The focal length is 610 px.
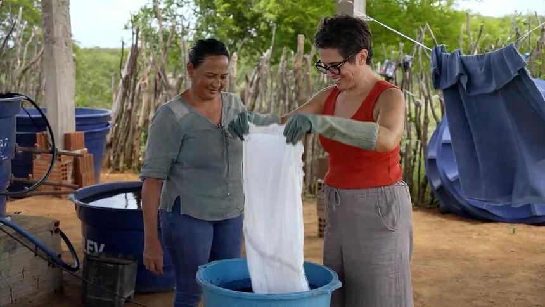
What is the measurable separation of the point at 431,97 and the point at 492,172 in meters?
3.57

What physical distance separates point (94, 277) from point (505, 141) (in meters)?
2.48

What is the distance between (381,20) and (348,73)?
35.6 feet

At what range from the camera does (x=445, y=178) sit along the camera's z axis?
604cm

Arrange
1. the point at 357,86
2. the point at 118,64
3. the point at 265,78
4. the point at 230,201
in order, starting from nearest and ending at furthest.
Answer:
the point at 357,86 < the point at 230,201 < the point at 265,78 < the point at 118,64

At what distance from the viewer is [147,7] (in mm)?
14227

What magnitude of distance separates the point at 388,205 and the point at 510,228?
421 centimetres

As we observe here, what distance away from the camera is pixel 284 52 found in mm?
7086

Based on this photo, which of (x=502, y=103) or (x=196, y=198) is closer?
(x=196, y=198)

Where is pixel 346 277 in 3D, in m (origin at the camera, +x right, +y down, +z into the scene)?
(0.26, 0.44, 2.18)

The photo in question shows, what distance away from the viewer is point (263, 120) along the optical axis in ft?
6.79

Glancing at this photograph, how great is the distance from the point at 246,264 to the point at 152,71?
22.3 ft

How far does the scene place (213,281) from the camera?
2.08m

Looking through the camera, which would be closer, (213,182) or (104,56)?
(213,182)

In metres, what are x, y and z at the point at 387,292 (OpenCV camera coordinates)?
(0.40, 0.48, 2.11)

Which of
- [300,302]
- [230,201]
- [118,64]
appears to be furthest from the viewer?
[118,64]

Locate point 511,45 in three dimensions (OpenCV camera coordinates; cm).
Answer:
(120, -54, 305)

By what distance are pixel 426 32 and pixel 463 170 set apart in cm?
1021

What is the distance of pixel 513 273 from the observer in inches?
180

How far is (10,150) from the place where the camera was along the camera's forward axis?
3455 millimetres

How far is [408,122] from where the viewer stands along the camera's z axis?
6.96 metres

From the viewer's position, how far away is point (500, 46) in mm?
6820

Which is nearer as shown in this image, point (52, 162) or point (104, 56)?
point (52, 162)
